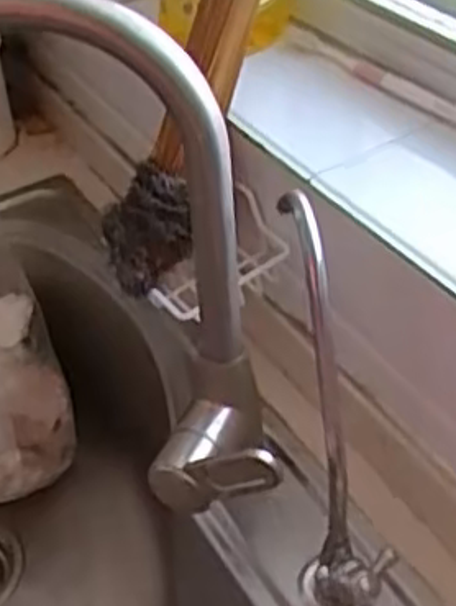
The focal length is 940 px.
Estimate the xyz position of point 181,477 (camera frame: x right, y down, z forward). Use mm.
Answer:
(-27, 99, 552)

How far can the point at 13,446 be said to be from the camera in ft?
2.664

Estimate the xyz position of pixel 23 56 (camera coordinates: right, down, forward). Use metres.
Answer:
(-0.213, -0.257, 0.951)

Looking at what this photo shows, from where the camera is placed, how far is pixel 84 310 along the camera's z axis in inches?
34.72

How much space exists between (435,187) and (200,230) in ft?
0.706

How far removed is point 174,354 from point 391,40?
27.6 centimetres

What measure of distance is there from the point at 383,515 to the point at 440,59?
302 millimetres

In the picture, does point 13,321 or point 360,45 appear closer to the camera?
point 360,45

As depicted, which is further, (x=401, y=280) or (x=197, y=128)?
(x=401, y=280)

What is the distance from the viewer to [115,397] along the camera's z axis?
3.009 feet

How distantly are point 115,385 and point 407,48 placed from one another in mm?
436

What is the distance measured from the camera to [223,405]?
1.924ft

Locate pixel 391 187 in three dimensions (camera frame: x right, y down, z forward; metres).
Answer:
(0.115, -0.082, 0.671)

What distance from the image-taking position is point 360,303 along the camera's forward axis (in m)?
0.606

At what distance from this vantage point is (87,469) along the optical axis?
2.973 feet

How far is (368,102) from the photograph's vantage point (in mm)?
688

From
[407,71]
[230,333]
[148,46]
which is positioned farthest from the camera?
[407,71]

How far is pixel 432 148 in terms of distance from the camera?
64.6 cm

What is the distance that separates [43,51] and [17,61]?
0.084 m

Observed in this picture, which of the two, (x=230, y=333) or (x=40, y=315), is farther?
(x=40, y=315)

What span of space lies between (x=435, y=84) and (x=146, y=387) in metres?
0.403

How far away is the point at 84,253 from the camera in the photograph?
84.8cm

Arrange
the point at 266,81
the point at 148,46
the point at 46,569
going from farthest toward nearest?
the point at 46,569
the point at 266,81
the point at 148,46
